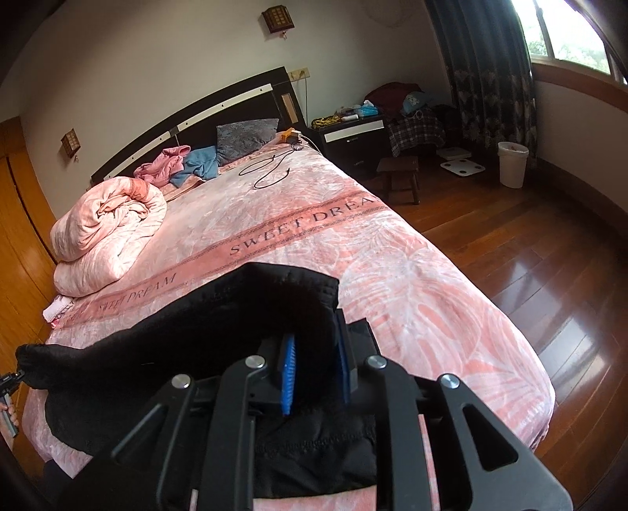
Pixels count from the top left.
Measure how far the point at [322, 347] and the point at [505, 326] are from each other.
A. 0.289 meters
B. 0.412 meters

A.

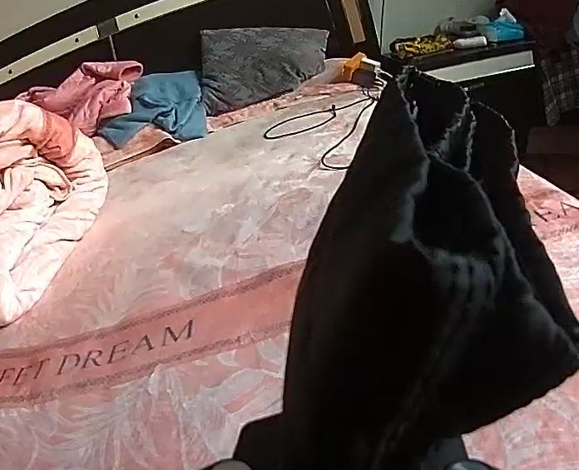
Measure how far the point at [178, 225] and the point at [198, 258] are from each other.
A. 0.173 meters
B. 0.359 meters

A.

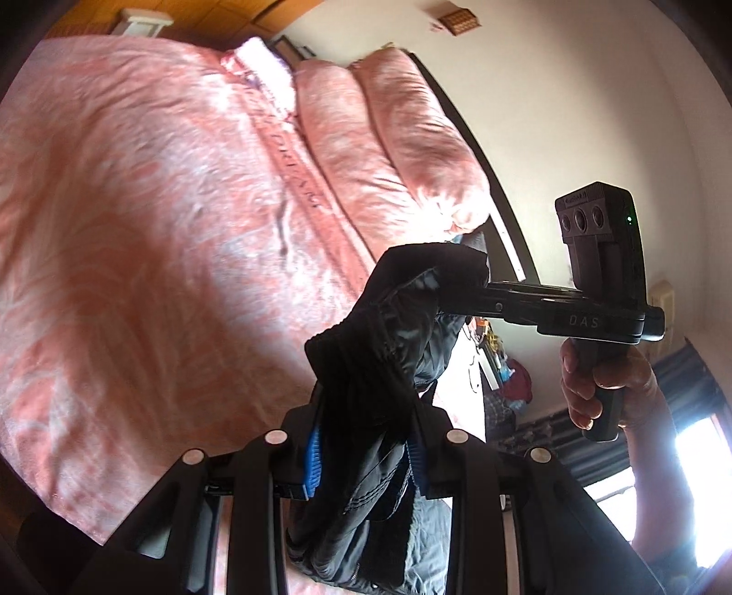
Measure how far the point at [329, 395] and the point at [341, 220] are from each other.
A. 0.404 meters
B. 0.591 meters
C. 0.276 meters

B.

